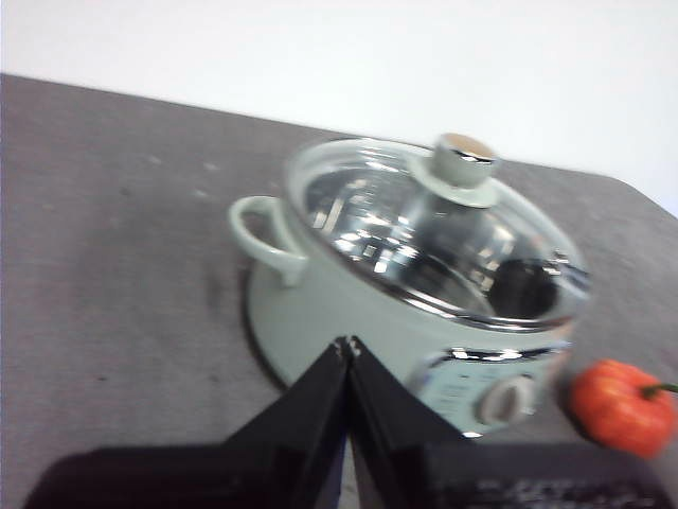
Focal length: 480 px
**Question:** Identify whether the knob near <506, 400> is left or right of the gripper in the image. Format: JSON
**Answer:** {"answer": "right"}

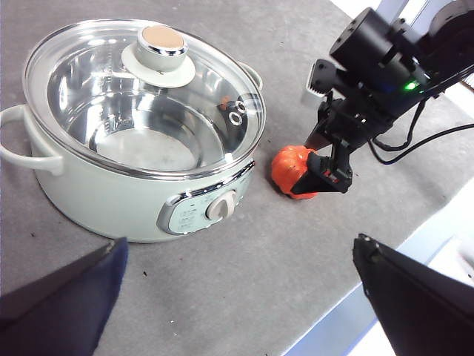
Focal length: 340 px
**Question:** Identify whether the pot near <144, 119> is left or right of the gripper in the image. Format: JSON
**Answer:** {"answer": "left"}

